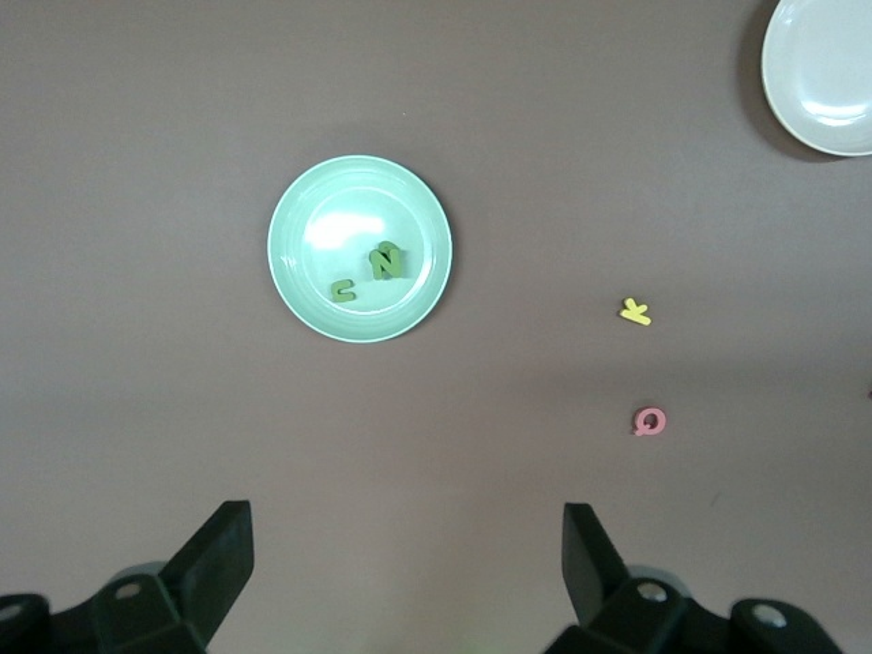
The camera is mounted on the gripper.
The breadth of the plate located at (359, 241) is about 19.9 cm.
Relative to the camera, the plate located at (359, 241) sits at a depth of 58.5 cm.
